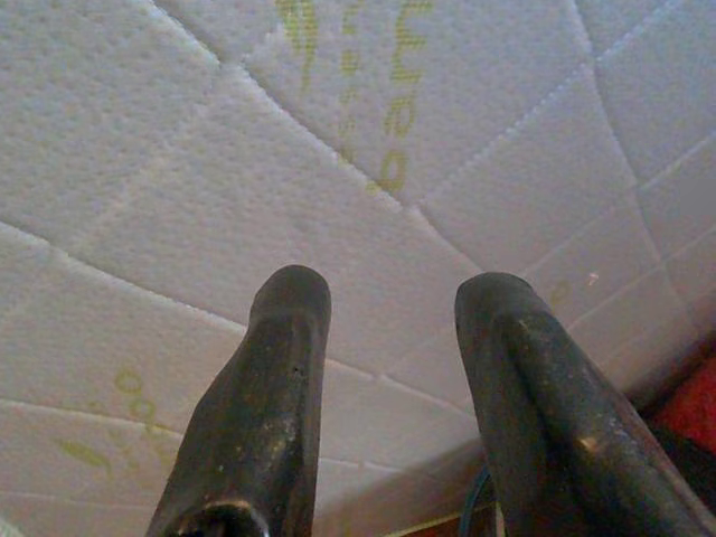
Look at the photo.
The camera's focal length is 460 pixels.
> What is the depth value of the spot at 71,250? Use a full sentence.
The spot at 71,250 has a depth from the camera of 0.198m.
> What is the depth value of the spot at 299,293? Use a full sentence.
The spot at 299,293 has a depth from the camera of 0.089m.
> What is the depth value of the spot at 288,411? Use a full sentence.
The spot at 288,411 has a depth from the camera of 0.061m.
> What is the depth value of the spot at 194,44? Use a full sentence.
The spot at 194,44 has a depth from the camera of 0.158m.
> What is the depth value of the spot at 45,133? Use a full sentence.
The spot at 45,133 has a depth from the camera of 0.164m.
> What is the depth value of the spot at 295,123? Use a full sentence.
The spot at 295,123 has a depth from the camera of 0.188m.
